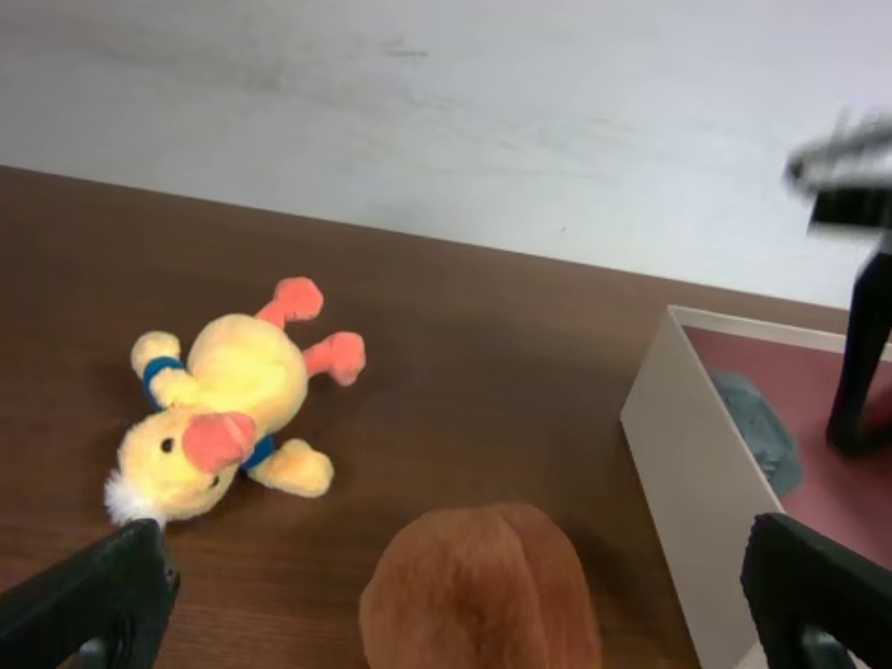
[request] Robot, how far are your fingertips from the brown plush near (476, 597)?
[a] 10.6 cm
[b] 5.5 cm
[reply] a
